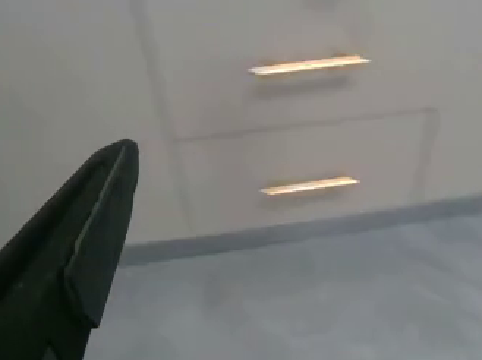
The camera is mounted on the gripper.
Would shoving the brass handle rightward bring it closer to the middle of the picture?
no
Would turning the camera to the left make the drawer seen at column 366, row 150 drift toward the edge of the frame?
yes
